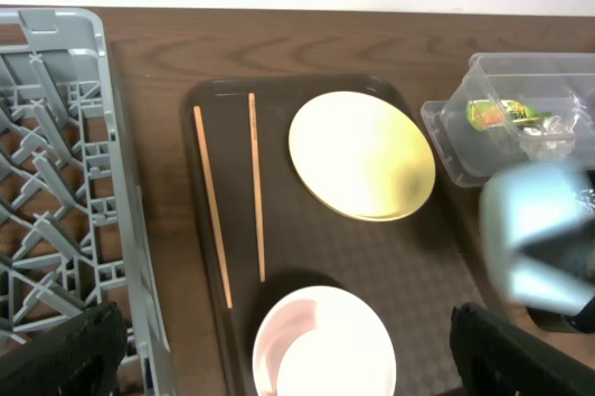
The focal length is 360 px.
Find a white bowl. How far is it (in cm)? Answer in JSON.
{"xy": [323, 352], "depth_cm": 32.7}
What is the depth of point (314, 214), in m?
0.402
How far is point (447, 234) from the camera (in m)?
0.424
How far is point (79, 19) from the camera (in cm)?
34.8
